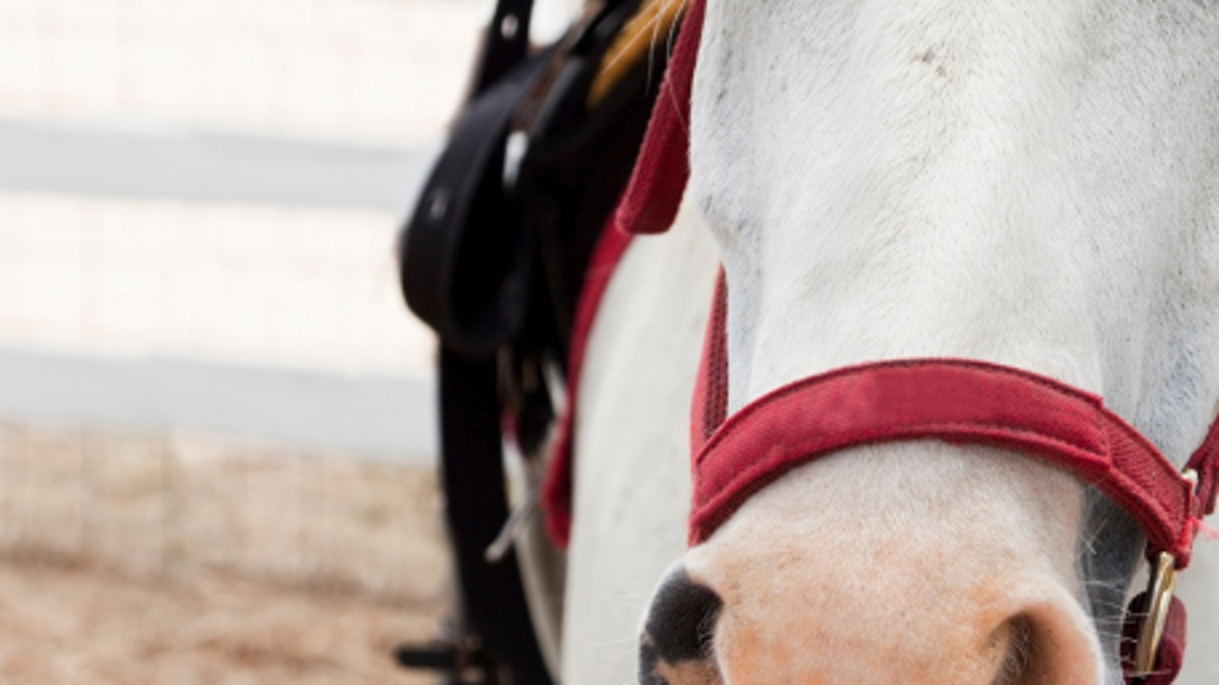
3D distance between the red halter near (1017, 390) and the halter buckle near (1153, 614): 13.0cm.
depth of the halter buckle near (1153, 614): 91.7cm.
